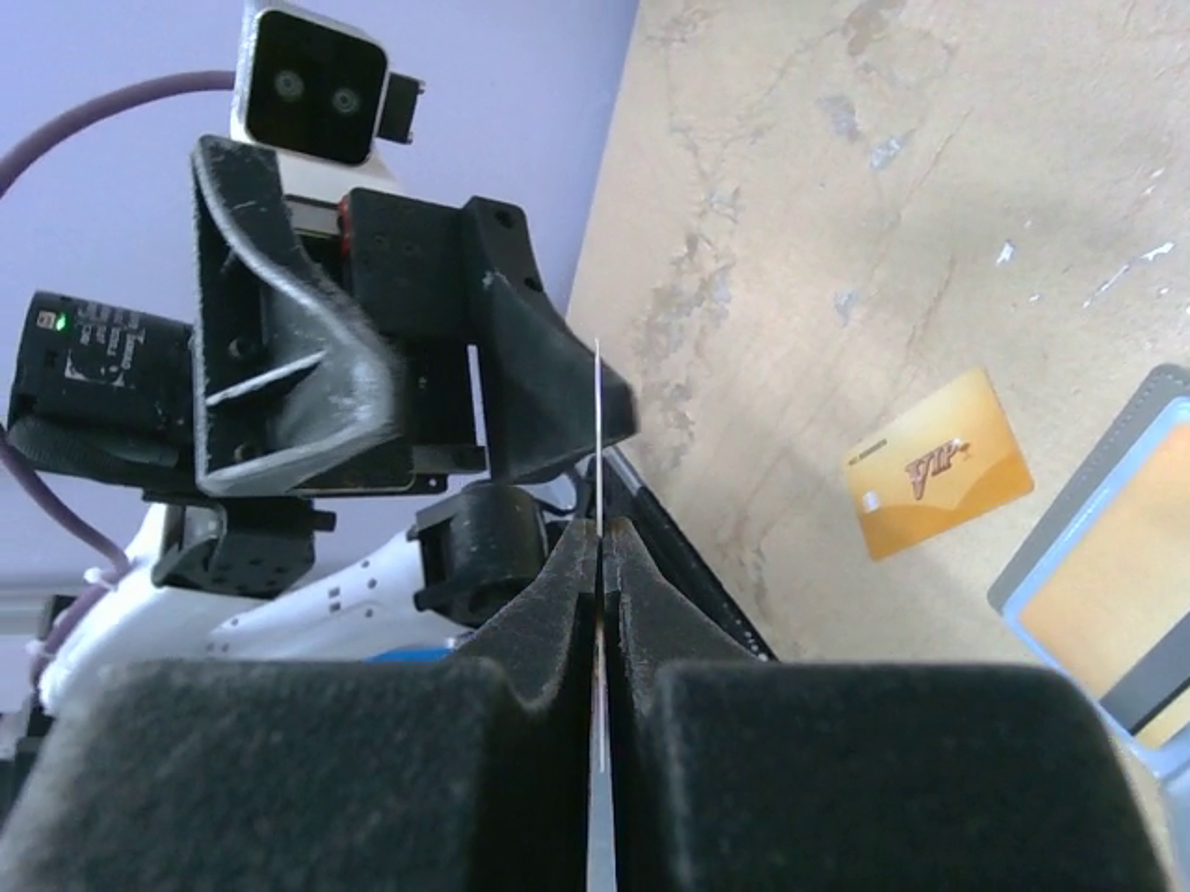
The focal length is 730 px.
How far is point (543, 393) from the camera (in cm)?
20.6
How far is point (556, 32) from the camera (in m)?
0.586
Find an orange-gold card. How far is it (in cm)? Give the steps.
Location: (943, 465)
Opposite edges: (904, 412), (955, 524)
Size in the image = sqrt((955 - 904)^2 + (524 - 412)^2) = 123 px
True size: about 5.3 cm
Distance = focal length * true size / size in the image = 730 * 5.3 / 123 = 31.5 cm
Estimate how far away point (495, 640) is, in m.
0.085
